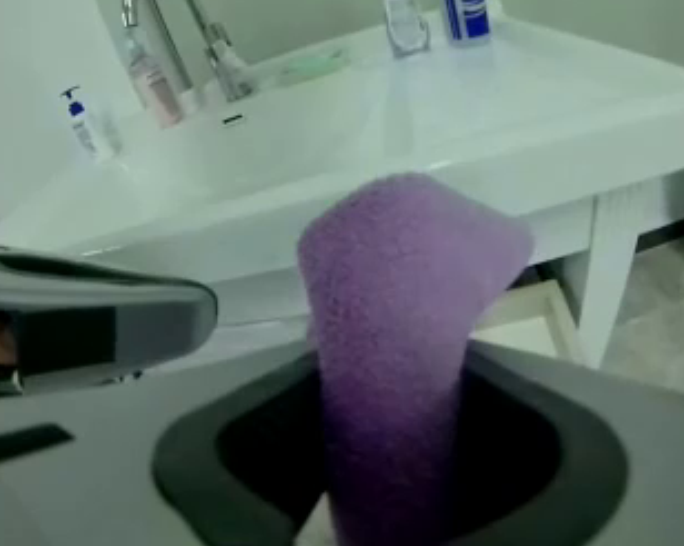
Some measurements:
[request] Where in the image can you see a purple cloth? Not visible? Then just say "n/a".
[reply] <396, 351>
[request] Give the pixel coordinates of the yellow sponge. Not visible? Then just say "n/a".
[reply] n/a
